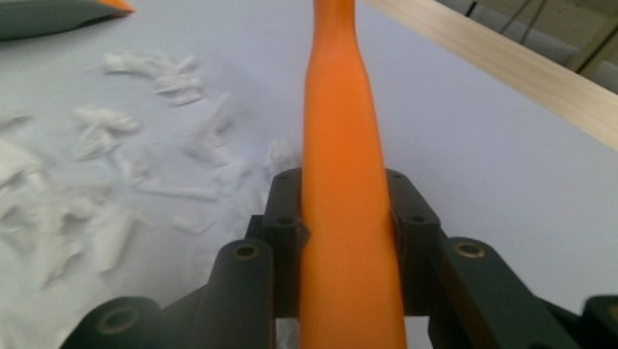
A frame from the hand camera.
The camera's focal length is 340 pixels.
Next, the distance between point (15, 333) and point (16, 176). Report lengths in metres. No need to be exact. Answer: 0.07 metres
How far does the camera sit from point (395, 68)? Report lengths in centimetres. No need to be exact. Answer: 23 centimetres
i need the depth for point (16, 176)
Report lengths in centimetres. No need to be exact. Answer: 16 centimetres
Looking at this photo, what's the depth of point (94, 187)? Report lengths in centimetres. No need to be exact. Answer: 16 centimetres
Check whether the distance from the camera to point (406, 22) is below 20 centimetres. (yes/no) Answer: No
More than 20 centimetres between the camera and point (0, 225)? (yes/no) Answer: No
